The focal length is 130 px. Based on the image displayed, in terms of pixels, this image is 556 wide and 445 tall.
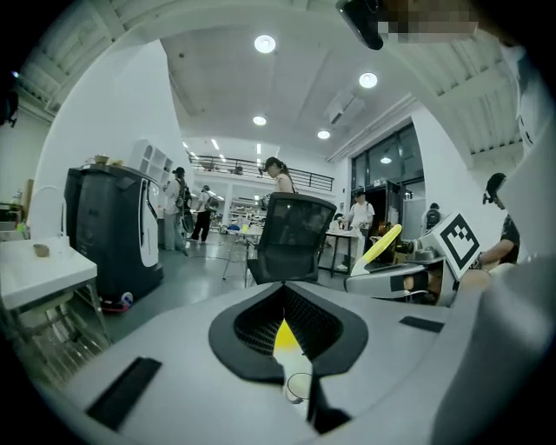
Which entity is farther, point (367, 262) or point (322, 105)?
point (322, 105)

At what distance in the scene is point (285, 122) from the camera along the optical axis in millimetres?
5049

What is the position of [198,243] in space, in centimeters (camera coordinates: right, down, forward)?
(-203.6, 62.6, 297.8)

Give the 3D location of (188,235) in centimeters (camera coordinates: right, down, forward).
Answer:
(-243.7, 45.9, 312.3)

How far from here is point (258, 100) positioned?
4048 millimetres

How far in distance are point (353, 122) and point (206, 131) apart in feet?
21.279

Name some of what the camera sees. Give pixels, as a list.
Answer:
- cup [300,387]

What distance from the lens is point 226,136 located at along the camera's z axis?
5.341 meters

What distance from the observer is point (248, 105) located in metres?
4.262

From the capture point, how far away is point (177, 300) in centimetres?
88.4

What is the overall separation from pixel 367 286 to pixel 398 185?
15.490ft

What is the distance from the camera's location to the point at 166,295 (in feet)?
2.906

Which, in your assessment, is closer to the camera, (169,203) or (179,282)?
(179,282)

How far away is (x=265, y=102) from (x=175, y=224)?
5.309 meters

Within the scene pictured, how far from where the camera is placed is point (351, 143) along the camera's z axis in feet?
15.312

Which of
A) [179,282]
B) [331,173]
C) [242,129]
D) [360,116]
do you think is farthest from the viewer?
[331,173]

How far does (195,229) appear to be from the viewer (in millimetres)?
3093

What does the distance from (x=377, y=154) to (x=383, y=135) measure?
2.598 feet
